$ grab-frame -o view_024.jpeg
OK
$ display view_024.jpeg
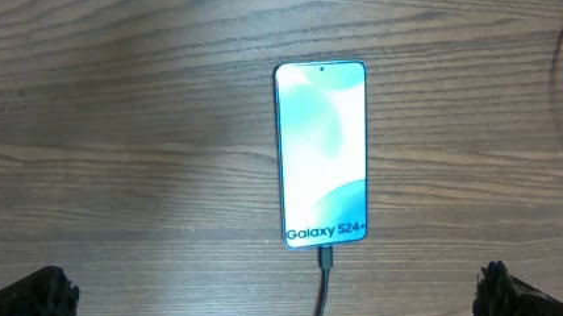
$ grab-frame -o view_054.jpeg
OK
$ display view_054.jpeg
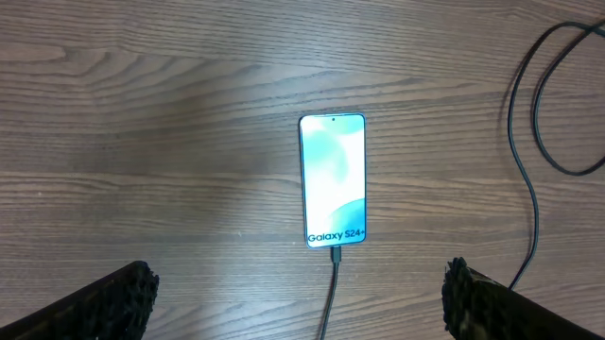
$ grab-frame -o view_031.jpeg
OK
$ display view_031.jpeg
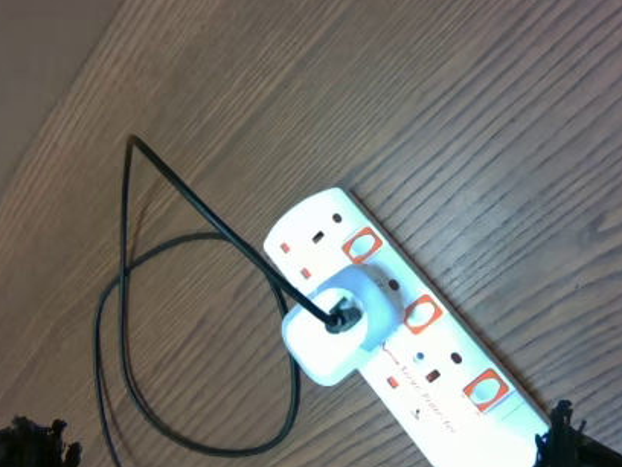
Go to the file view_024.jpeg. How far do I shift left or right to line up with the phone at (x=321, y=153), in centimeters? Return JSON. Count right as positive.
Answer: {"right_cm": 3.5}
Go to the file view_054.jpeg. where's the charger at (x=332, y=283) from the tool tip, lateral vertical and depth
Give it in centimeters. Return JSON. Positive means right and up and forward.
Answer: {"right_cm": 3.7, "up_cm": -23.3, "forward_cm": 22.0}
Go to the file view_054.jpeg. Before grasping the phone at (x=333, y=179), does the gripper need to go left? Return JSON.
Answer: {"answer": false}
